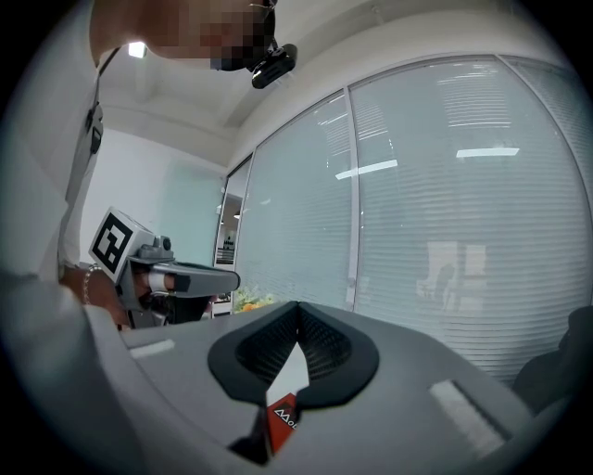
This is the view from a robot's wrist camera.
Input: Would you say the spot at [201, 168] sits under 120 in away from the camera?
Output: yes
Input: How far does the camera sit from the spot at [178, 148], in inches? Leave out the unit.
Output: 60.5
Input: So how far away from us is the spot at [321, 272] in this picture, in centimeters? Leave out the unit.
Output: 62.0
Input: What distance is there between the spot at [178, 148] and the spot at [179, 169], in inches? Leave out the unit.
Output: 13.7
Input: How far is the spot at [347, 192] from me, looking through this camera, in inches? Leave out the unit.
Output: 23.9
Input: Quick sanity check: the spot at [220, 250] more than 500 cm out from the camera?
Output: no
